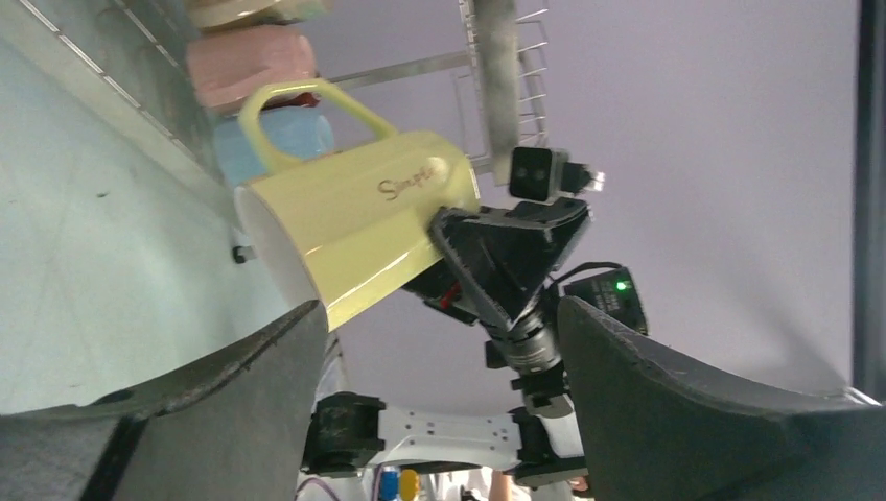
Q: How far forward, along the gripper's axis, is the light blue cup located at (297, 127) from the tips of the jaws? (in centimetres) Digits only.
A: 32.2
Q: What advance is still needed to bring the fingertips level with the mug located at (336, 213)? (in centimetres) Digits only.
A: 5.4
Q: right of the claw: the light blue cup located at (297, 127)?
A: no
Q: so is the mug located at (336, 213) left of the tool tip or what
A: yes
